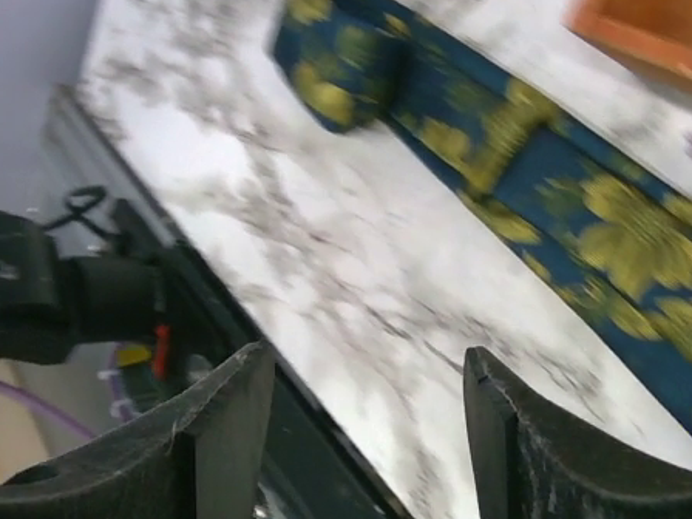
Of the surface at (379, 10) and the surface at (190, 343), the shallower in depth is the surface at (379, 10).
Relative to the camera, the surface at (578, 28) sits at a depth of 0.185 m.
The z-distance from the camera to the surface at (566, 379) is 0.236 m.
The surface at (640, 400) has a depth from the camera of 0.215 m.
